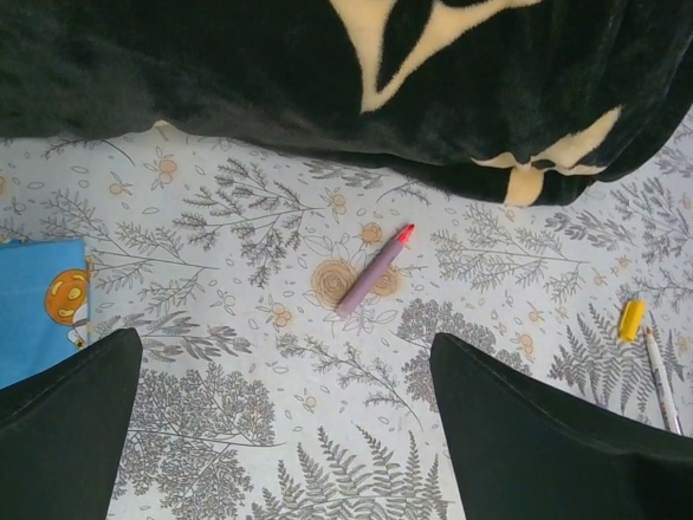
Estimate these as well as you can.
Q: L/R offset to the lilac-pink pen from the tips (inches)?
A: 2.8 inches right.
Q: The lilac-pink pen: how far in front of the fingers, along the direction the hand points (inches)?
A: About 7.5 inches.
